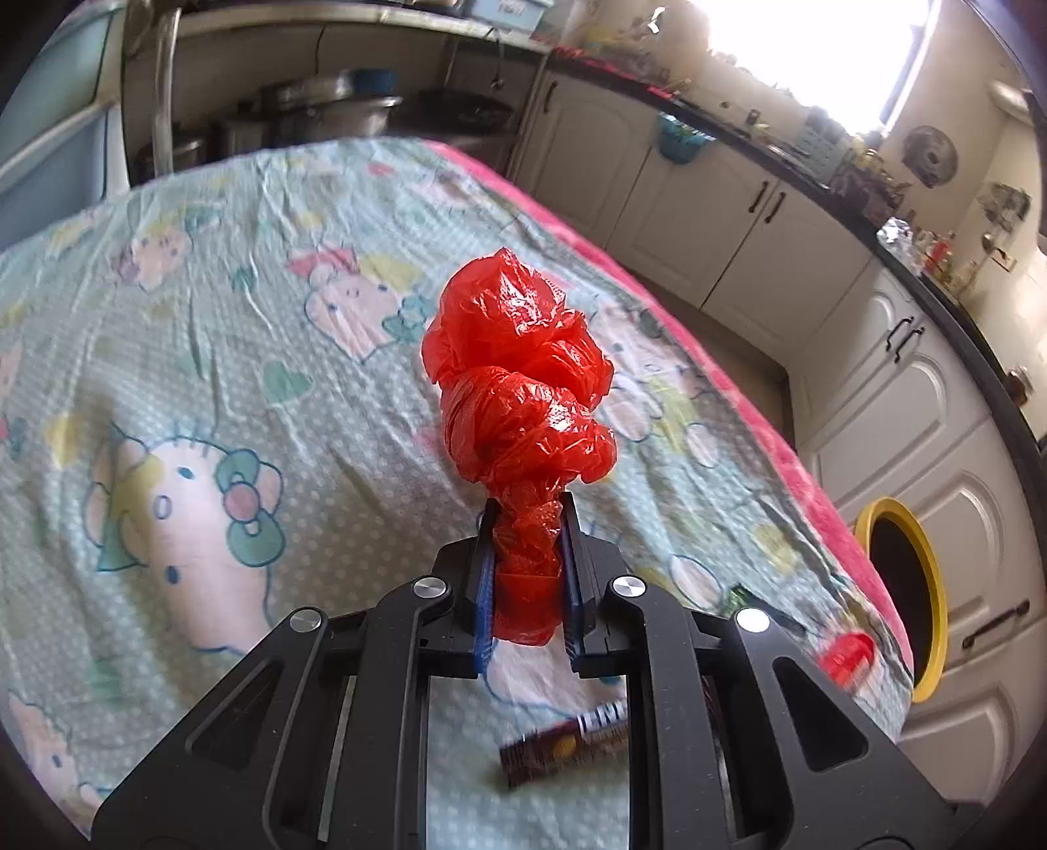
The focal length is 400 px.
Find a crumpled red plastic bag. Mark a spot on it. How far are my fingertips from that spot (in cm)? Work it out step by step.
Where the fingertips would meet: pixel (522, 520), depth ≈ 13.1 cm
Crumpled red plastic bag: pixel (516, 386), depth ≈ 10.5 cm
Forward = object depth − fingertip depth = 10.5 − 13.1 = -2.6 cm
Right of the fingertips ≈ -0.2 cm
Down from the fingertips ≈ -4.2 cm
Distance = √(forward² + right² + down²) = √((-2.6)² + (-0.2)² + (-4.2)²) = 4.9 cm
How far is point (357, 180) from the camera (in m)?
0.303
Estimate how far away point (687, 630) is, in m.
0.063
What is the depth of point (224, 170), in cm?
26.8
